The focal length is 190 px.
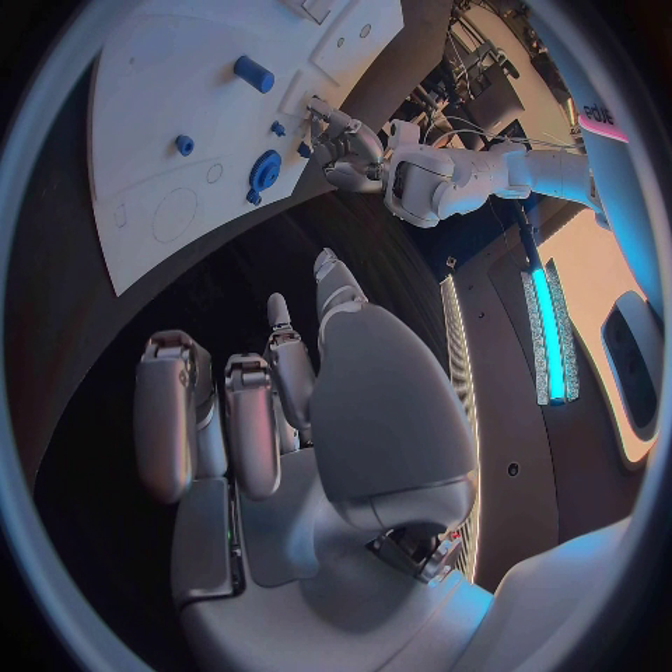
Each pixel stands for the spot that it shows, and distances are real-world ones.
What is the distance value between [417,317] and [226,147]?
175.0 cm

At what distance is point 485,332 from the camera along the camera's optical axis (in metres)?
1.587

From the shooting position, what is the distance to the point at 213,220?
9.15 inches

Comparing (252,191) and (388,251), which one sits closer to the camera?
(252,191)

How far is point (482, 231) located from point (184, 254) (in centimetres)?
357.3

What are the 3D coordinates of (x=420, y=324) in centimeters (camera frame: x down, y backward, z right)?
(-8.7, -162.0, 82.5)

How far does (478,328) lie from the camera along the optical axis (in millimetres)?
1698

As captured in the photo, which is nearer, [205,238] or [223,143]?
[223,143]

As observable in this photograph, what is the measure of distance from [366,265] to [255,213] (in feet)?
3.560

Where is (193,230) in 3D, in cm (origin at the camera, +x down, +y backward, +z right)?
(-11.7, -20.5, -18.9)

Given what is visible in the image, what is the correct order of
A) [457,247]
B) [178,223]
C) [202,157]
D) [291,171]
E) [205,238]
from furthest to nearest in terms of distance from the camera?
[457,247]
[291,171]
[205,238]
[178,223]
[202,157]

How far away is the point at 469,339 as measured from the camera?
1.710 m

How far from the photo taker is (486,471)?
91.6 cm

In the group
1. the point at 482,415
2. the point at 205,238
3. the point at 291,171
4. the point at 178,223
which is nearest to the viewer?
the point at 178,223

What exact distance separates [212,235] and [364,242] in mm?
1363

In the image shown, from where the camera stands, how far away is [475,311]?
6.102 feet

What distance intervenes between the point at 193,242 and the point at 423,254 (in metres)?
2.981

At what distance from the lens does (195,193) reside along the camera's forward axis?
0.166 m

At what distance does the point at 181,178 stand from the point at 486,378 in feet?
6.494

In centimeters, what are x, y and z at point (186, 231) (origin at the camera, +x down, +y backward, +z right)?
(-11.2, -19.4, -19.2)

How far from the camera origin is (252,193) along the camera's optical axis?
26.1 cm

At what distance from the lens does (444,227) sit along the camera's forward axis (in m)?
2.401

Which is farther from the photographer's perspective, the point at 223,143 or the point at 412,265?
the point at 412,265
